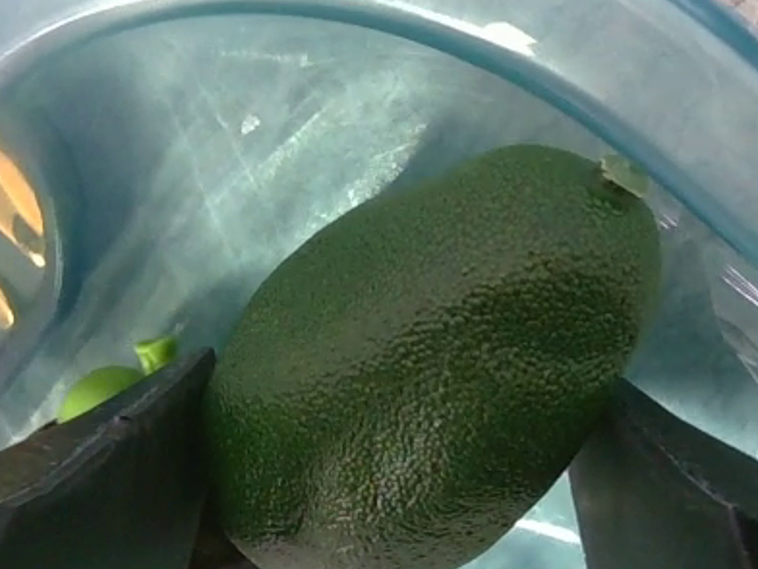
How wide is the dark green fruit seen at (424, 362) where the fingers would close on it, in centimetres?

6

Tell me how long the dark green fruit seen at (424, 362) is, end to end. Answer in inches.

3

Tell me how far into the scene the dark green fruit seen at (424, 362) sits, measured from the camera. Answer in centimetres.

11

